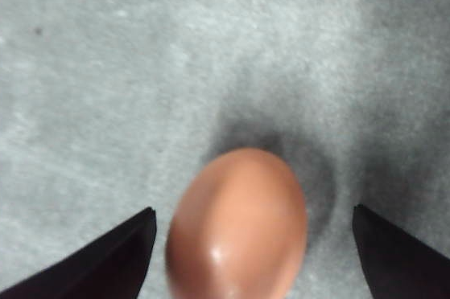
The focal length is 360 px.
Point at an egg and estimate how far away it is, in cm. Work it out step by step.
Pixel: (235, 246)
Opposite edges: (168, 236), (306, 236)
Apparent size = 306 − 168 = 138 px
Physical size ≈ 4.2 cm
Distance from the camera = focal length × physical size ÷ apparent size = 360 × 4.2 ÷ 138 = 11.0 cm
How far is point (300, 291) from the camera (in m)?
0.132
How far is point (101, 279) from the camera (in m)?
0.087
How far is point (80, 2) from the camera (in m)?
0.162
